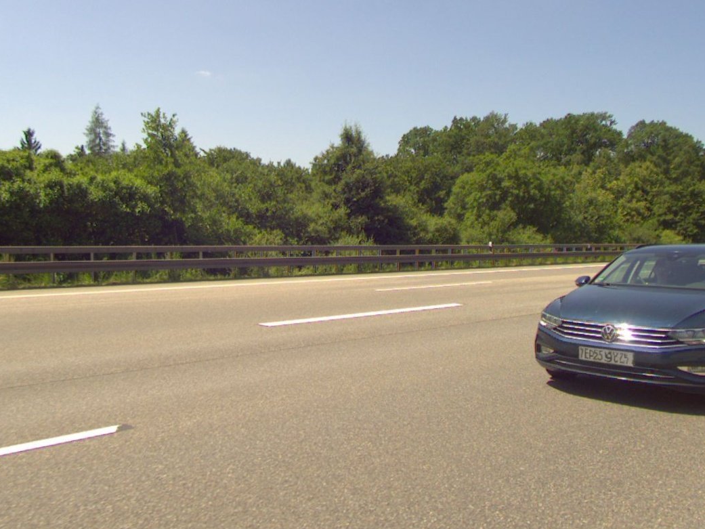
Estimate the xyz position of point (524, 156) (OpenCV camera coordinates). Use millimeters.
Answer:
(13108, -8036, 54050)

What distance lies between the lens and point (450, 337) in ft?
34.0

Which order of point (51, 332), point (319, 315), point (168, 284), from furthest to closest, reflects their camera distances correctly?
point (168, 284) > point (319, 315) > point (51, 332)

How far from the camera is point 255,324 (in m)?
11.1

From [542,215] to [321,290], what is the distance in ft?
126

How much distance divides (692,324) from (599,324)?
0.86 meters

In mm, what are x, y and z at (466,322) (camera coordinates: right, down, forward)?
(1948, 954, 12152)

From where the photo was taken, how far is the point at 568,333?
7.22 m

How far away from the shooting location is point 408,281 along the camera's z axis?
22.3 m

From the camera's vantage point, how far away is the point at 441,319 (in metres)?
12.5

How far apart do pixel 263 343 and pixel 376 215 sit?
28.5m

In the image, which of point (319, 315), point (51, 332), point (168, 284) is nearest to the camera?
point (51, 332)

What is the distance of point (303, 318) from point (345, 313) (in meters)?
1.25

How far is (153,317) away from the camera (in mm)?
11693

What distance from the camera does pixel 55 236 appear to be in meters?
23.2

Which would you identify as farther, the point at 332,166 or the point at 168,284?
the point at 332,166

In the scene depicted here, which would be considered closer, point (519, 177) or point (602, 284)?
point (602, 284)

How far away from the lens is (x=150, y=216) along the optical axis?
25584mm

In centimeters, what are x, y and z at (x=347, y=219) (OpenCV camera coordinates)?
(-31, -236, 3646)

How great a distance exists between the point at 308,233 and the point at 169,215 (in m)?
9.74

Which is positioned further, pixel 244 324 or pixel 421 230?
pixel 421 230

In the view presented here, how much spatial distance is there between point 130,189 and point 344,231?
13575 millimetres

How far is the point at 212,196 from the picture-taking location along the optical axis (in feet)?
108
